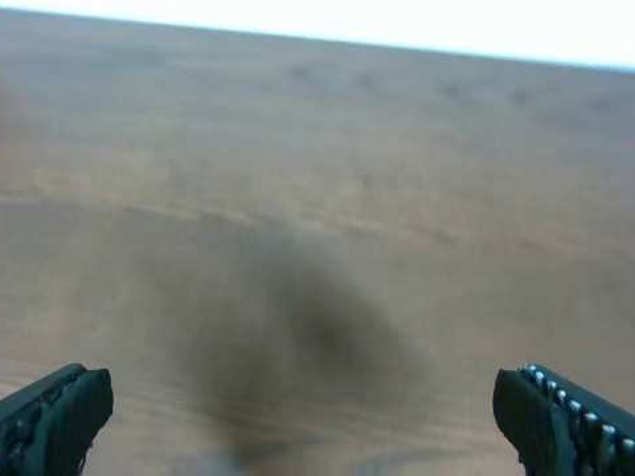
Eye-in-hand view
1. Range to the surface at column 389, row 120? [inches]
20.0 in or so.
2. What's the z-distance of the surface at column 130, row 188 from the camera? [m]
0.417 m from the camera.
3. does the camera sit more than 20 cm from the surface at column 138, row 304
yes
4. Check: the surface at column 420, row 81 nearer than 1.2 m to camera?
yes
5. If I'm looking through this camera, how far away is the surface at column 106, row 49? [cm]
It's 55.4 cm away.
